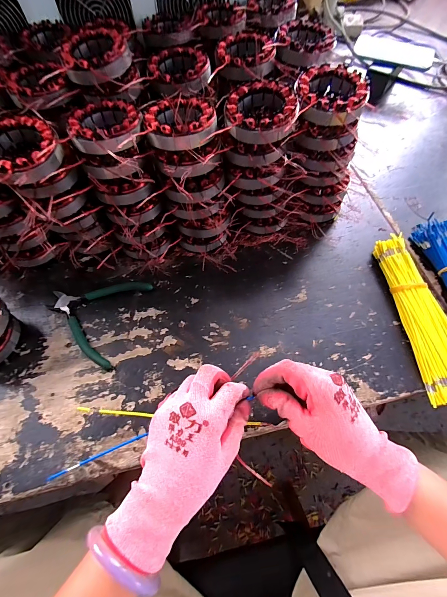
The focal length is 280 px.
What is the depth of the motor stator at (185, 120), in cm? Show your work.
Edges: (143, 123), (217, 123)
True size across the line of sight ≈ 9.1 cm
Size in the image = 217 - 143 = 74 px
Distance = focal length × true size / size in the image = 280 × 9.1 / 74 = 34.4 cm
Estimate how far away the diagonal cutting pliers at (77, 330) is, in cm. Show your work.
Edges: (54, 292), (149, 291)
True size across the line of sight ≈ 13.9 cm
Size in the image = √((149 - 54)² + (292 - 291)²) = 95 px
Distance = focal length × true size / size in the image = 280 × 13.9 / 95 = 41.0 cm
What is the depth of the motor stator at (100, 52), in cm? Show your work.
Edges: (61, 55), (132, 55)
True size across the line of sight ≈ 9.4 cm
Size in the image = 132 - 61 = 71 px
Distance = focal length × true size / size in the image = 280 × 9.4 / 71 = 37.1 cm
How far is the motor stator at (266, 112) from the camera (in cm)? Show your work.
Edges: (224, 112), (298, 112)
True size across the line of sight ≈ 9.2 cm
Size in the image = 298 - 224 = 74 px
Distance = focal length × true size / size in the image = 280 × 9.2 / 74 = 34.8 cm
